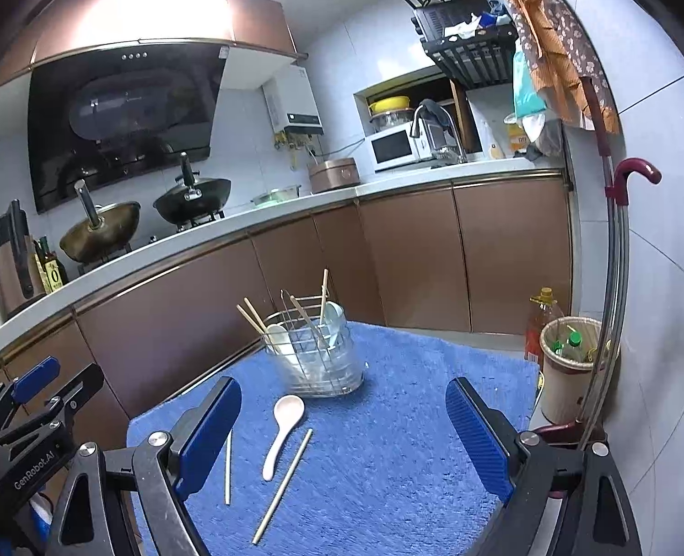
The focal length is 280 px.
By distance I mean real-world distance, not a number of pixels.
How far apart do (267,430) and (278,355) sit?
4.81 inches

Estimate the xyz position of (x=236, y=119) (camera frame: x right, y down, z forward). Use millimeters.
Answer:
(-609, -944, 1378)

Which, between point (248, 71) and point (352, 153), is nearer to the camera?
point (248, 71)

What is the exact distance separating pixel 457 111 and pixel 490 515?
5.331 feet

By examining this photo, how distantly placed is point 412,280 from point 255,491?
1.107 m

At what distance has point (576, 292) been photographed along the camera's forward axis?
0.779m

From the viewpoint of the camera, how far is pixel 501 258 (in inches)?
37.96

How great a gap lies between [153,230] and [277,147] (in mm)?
932

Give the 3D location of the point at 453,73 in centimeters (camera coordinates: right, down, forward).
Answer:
(52.5, -99.9, 100.8)

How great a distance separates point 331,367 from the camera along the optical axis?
403 mm

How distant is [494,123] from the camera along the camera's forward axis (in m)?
1.177

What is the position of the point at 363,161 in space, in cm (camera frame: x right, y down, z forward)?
(14.0, -77.5, 175.8)

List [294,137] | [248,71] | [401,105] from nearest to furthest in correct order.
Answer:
[248,71] → [401,105] → [294,137]

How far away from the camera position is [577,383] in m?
0.512

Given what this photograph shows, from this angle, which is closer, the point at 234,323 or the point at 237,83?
the point at 234,323

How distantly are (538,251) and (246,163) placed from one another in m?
1.499

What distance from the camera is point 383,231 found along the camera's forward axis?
1.250 meters

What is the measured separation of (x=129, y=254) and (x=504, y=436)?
733mm

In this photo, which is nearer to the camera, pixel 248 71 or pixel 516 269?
pixel 516 269

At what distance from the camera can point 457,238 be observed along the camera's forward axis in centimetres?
105.0

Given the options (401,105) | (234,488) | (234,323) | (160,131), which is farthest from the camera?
(401,105)

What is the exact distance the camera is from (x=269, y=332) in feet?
1.471

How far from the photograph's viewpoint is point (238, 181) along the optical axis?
140.7cm
